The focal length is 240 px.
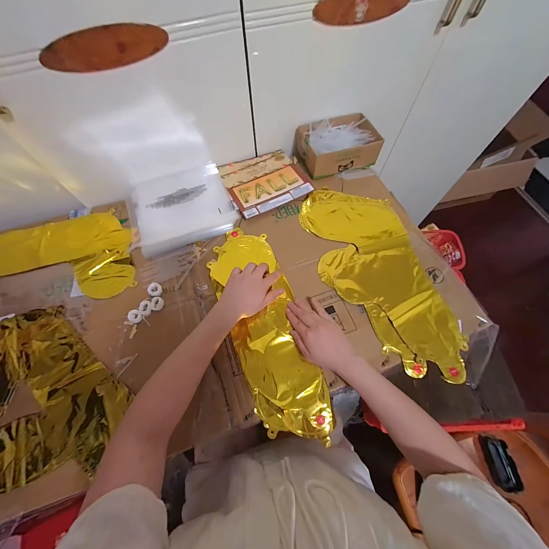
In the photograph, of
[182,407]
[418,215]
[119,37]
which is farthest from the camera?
[418,215]

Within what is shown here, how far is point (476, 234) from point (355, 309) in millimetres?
1881

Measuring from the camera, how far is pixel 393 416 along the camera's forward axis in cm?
35.6

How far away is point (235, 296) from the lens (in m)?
0.421

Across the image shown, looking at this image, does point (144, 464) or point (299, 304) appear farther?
point (299, 304)

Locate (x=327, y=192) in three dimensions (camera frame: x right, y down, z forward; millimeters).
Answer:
(133, -208, 596)

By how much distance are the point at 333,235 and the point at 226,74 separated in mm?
438

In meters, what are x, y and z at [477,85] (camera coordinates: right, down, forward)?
(0.865, -0.805, 1.004)

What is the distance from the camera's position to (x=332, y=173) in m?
0.617

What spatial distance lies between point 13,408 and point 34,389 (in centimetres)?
3.9

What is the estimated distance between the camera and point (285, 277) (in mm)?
498

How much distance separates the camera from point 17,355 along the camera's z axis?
1.416 feet

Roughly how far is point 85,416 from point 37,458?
82mm

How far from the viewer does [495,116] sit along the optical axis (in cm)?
93.4

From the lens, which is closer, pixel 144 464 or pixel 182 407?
pixel 144 464

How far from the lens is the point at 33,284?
0.503 meters

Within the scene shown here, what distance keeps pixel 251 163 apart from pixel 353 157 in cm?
26.5

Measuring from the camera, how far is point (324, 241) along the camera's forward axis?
539 millimetres

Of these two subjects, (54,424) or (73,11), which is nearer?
(54,424)

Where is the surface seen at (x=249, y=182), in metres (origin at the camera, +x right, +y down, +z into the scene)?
(-0.065, -0.240, 0.611)

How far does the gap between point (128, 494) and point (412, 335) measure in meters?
0.464

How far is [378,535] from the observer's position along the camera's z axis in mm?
222

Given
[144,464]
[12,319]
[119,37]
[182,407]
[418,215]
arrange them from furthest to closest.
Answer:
[418,215], [12,319], [119,37], [182,407], [144,464]
